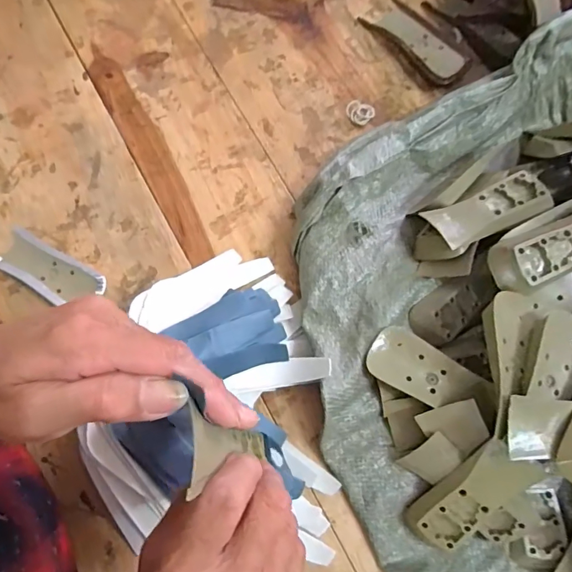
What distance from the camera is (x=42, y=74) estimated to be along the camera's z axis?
45.1 cm

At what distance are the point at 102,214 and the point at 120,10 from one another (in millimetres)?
241

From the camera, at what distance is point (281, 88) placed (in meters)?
0.479

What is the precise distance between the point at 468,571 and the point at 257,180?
381mm

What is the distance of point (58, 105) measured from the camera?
0.444 m

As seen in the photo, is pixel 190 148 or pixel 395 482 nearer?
pixel 395 482

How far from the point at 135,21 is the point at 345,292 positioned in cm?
37.5

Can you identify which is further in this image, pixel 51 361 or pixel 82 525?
pixel 82 525

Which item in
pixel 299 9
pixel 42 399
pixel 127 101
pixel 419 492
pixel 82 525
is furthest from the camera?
pixel 299 9

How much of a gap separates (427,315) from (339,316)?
0.238ft

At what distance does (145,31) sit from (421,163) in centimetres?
32.1

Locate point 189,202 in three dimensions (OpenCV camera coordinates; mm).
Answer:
(-97, -79, 426)

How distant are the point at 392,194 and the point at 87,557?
0.414 metres

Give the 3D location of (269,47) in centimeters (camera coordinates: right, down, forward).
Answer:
(-2.2, -25.1, 49.2)

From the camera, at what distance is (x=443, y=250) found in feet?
1.284

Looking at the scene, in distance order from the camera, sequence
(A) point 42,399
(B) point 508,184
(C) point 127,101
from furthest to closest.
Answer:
(C) point 127,101
(B) point 508,184
(A) point 42,399

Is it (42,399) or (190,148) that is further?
(190,148)

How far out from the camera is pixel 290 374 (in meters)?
0.366

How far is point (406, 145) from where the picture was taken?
42.0 centimetres

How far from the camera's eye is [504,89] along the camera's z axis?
43.7 cm

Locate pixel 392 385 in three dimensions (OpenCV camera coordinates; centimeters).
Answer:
(8.2, 8.1, 35.8)

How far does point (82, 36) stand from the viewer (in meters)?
0.469

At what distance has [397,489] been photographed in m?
0.364
